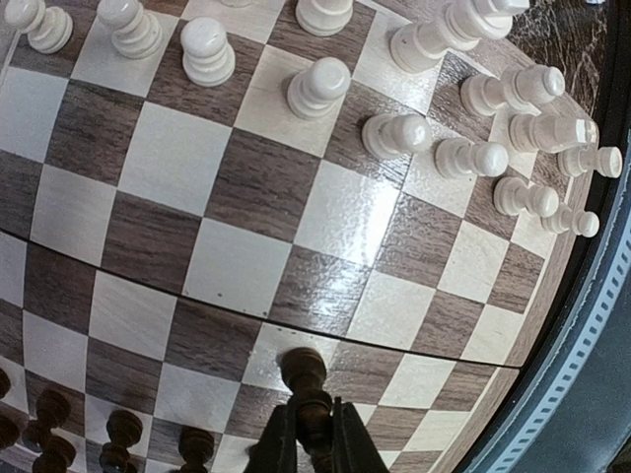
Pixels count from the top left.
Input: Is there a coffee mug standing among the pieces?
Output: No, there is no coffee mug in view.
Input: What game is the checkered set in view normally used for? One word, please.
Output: Chess
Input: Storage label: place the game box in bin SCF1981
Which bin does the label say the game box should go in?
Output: Bin SCF1981
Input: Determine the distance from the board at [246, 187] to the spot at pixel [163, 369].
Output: 7.4 centimeters.
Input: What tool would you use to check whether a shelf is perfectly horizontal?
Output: A spirit level
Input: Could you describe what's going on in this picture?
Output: A camera looks down on a checkered board with pale and dark brown squares, where white chess pieces stand along one side and dark brown ones along the other. At the bottom, black gripper fingers are at a dark piece near the middle of the board. A curved blue strip with a row of light marks runs along the right side.
